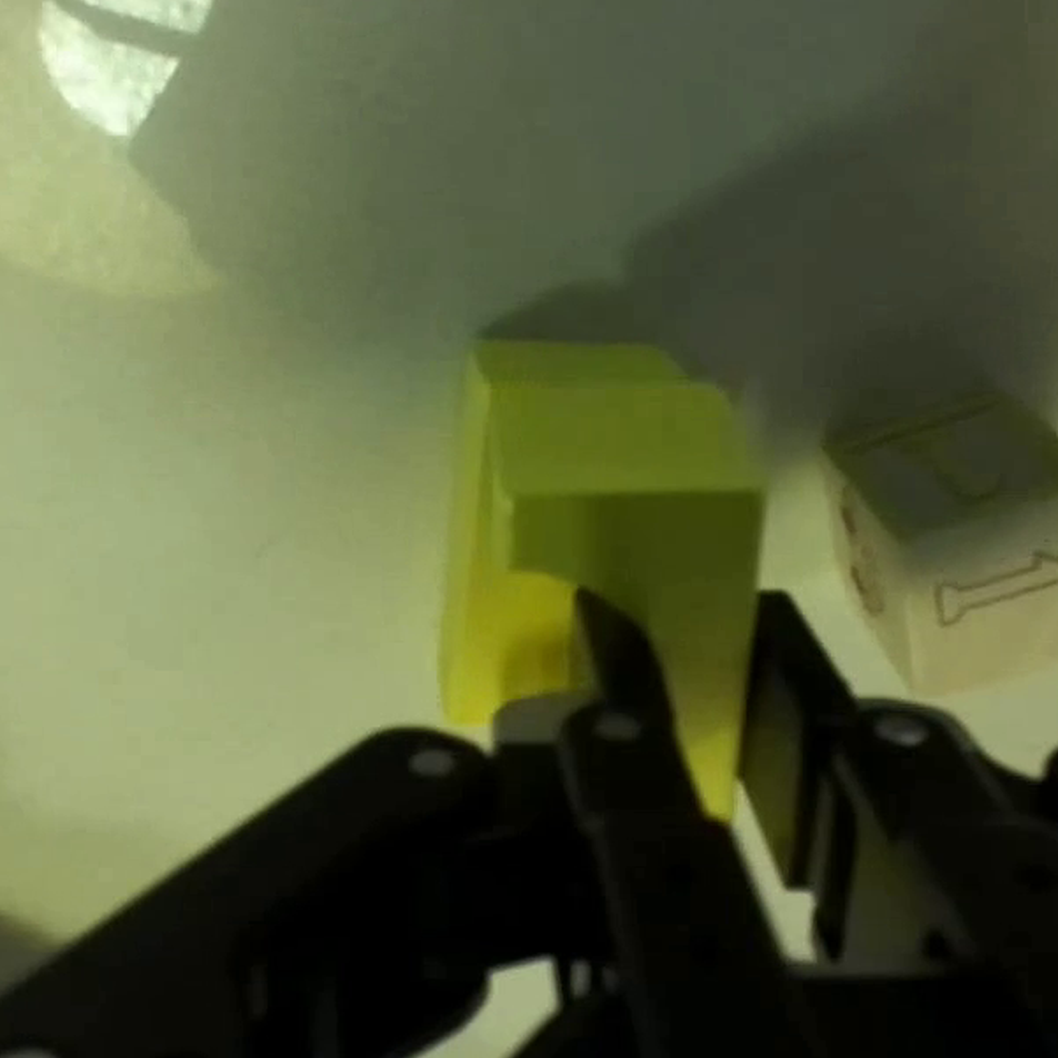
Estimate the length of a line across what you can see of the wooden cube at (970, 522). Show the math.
True size ~ 4.1 cm
Edge pixels: (939, 406), (1011, 675)
Size in pixels = sqrt((1011 - 939)**2 + (675 - 406)**2) = 278 px
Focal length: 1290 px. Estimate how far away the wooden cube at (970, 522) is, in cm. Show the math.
Depth = focal length * true size / size in pixels = 1290 * 4.1 / 278 = 19.0 cm
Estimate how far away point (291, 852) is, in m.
0.107
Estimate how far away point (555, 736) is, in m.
0.135
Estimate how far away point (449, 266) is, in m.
0.180
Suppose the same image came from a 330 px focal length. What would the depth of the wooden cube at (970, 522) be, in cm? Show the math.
Depth = focal length * true size / size in pixels = 330 * 4.1 / 278 = 4.9 cm
